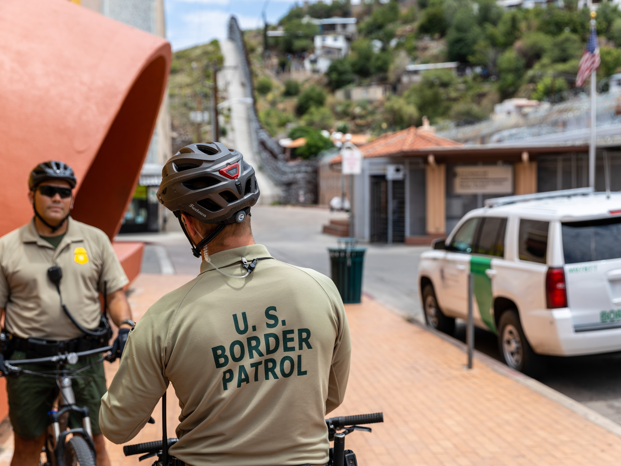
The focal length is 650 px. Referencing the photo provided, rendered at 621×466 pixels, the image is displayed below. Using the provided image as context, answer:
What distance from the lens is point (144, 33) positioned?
829 cm

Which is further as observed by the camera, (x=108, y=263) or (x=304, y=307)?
(x=108, y=263)

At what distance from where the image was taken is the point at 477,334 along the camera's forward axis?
9.68m

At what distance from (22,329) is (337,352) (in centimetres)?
220

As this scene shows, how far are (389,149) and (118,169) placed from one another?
16.9 metres

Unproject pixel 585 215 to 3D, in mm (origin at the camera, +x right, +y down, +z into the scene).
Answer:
(2725, -171, 6449)

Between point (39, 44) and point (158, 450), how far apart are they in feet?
19.0

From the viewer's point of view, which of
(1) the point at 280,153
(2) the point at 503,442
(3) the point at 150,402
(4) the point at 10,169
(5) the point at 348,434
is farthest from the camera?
(1) the point at 280,153

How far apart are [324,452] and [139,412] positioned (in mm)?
574

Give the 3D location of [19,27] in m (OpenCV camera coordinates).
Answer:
(-2.98, -2.10, 6.69)

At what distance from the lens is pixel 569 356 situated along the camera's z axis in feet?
25.7

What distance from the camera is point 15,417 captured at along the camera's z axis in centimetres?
359

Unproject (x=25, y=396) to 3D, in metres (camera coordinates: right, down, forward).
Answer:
(-1.56, 0.89, 3.58)

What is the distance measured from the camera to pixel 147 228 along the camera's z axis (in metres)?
28.9

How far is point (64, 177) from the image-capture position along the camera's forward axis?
3694 millimetres

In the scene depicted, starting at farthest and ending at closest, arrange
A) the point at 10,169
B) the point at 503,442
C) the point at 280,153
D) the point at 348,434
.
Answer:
the point at 280,153 > the point at 10,169 > the point at 503,442 > the point at 348,434

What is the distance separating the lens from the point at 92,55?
7.19 meters

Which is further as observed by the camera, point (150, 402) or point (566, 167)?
point (566, 167)

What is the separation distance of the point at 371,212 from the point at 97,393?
22.4 m

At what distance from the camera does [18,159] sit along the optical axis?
240 inches

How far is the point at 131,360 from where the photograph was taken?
74.5 inches

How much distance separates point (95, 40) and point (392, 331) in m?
5.46

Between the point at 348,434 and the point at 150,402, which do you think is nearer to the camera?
the point at 150,402
